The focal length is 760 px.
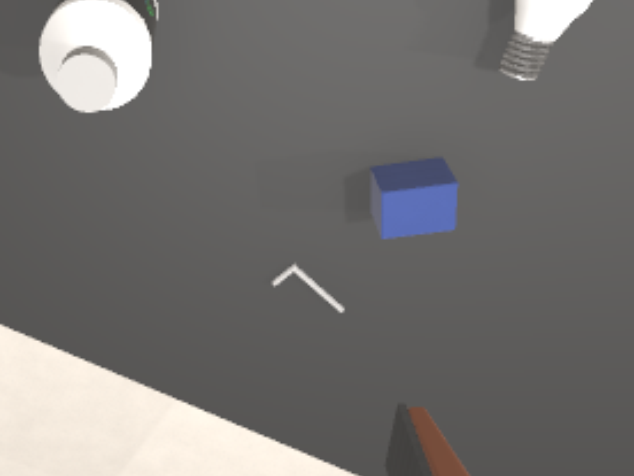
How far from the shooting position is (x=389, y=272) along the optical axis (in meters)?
0.629

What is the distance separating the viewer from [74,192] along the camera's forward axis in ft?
1.813

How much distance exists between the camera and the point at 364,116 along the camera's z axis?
0.556 m

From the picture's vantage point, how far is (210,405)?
0.682 meters

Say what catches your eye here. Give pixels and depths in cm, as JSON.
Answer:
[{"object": "block", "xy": [412, 198], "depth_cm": 54.8}, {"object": "bottle", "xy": [99, 35], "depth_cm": 38.8}, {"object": "hex key", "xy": [308, 283], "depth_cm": 62.0}, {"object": "bulb", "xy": [547, 5], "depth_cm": 49.2}]
